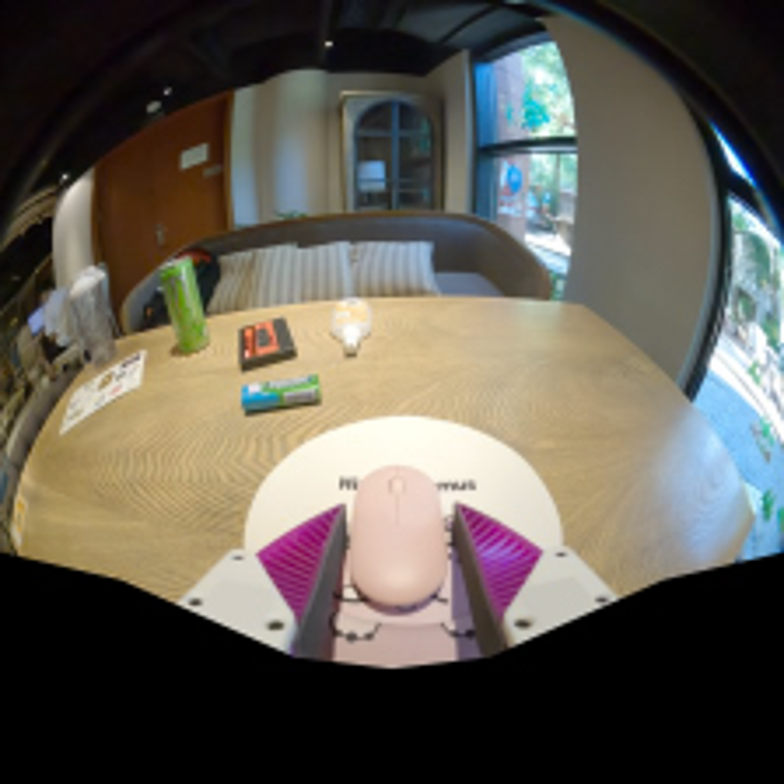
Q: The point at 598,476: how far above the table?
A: roughly 0 in
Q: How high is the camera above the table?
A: roughly 8 in
